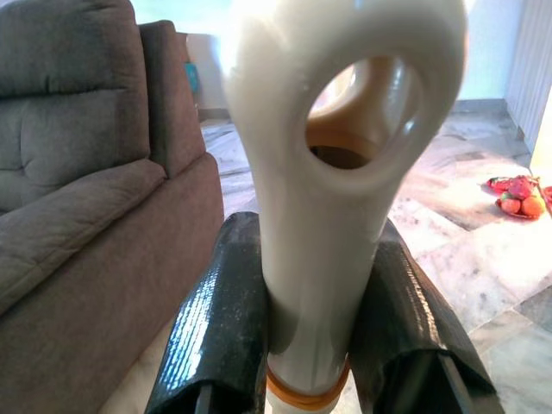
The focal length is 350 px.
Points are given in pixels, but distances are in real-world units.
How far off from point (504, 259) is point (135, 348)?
1.214 m

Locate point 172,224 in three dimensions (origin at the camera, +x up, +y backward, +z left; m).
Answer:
(-0.051, -0.952, 0.292)

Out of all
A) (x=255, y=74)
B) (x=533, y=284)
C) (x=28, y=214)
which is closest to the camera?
(x=255, y=74)

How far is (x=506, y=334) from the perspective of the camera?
97.4cm

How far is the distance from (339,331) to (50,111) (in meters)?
1.050

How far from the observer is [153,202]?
2.919ft

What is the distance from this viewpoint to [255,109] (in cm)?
6.3

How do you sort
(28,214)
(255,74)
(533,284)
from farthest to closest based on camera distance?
1. (533,284)
2. (28,214)
3. (255,74)

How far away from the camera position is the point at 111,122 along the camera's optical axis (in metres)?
0.857

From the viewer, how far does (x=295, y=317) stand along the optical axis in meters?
0.067

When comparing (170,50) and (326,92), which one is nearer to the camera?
(326,92)

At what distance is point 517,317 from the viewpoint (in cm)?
101.4

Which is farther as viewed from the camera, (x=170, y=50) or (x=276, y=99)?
(x=170, y=50)

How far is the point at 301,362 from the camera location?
0.248 ft

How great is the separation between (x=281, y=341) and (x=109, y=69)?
0.941m

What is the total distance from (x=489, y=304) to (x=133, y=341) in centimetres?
102.5

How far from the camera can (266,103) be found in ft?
0.203

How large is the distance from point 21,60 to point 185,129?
0.414 meters

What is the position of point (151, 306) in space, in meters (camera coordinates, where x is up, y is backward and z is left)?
(-0.262, -0.910, 0.336)

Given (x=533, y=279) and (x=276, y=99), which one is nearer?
(x=276, y=99)

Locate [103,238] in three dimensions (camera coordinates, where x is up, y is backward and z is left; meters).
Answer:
(-0.075, -0.799, 0.406)

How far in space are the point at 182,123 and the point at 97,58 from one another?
252mm

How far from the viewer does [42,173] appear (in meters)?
0.939
